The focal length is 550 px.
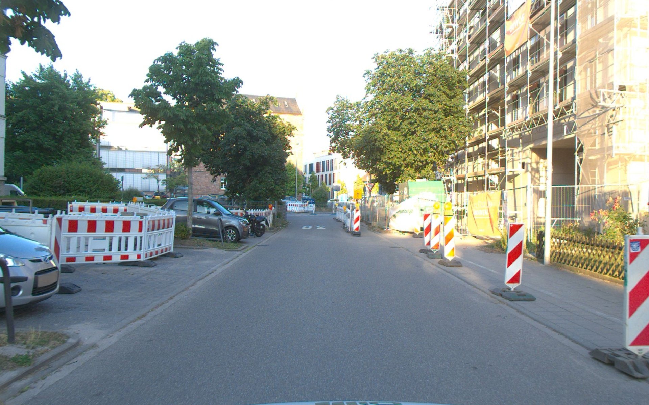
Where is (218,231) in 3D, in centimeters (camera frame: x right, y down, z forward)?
(-412, 114, 2016)

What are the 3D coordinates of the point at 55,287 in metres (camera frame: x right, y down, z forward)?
(-3.71, 1.15, 7.40)

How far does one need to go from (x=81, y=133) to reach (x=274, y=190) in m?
20.1

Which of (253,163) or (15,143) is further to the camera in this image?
(15,143)

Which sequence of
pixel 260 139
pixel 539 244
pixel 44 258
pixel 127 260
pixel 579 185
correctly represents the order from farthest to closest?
pixel 260 139, pixel 579 185, pixel 539 244, pixel 127 260, pixel 44 258

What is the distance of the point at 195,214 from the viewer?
20.2 meters

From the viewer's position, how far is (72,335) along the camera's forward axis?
6.14 m

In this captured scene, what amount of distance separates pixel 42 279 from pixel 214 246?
10751mm

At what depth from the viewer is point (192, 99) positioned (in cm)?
1827

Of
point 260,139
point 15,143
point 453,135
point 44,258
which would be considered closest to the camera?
point 44,258

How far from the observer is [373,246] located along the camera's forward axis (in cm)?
2031

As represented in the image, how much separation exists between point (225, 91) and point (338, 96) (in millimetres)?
16144

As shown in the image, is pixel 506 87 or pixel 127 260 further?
pixel 506 87

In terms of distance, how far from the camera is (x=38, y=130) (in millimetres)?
41360

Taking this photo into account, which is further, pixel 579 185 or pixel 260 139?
pixel 260 139

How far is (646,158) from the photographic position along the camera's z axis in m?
18.6

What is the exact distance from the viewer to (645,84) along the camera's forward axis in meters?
17.0

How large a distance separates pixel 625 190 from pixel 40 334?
17550 millimetres

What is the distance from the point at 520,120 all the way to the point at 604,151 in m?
8.18

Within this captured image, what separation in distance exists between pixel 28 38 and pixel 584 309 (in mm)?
8311

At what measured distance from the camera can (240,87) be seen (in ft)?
58.9

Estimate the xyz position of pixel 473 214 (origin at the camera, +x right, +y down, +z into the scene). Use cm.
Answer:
(629, 64, 2387)

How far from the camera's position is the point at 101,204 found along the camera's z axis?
81.3 feet
